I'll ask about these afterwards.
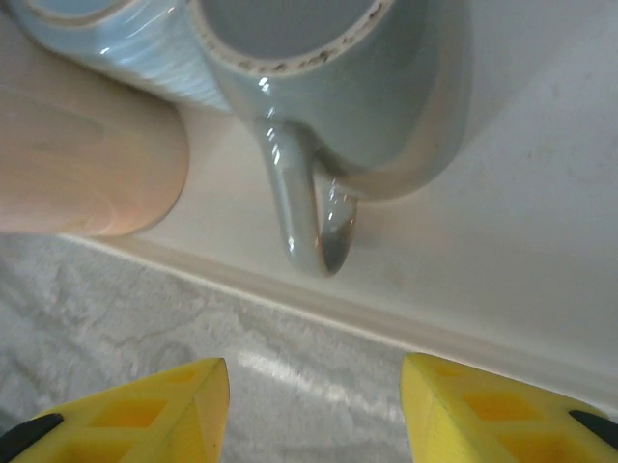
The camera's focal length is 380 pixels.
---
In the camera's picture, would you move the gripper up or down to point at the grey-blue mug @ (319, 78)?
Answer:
up
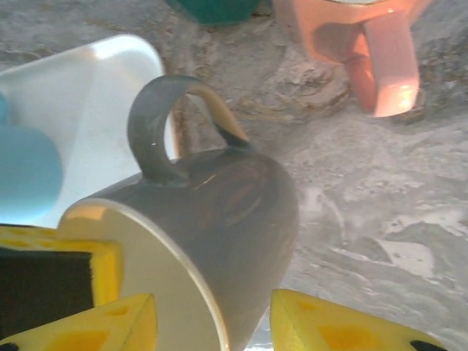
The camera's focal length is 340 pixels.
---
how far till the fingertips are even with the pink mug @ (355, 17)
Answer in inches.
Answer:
2.8
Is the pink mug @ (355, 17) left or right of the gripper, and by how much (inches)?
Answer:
2.1 to the right
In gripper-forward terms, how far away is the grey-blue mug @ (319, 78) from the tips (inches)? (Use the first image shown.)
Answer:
0.5
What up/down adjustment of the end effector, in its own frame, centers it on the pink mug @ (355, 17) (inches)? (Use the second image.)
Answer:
2.9 up
